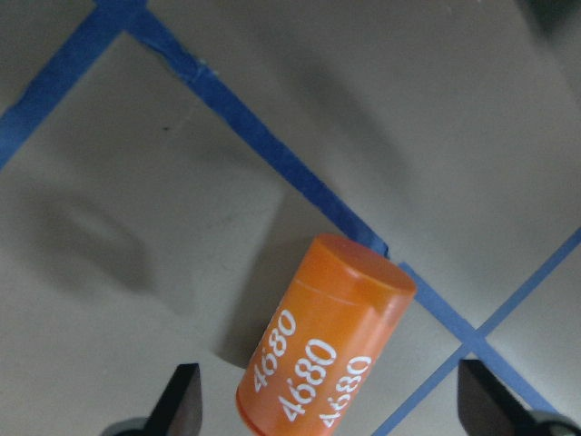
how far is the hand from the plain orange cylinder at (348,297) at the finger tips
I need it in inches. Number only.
1.2

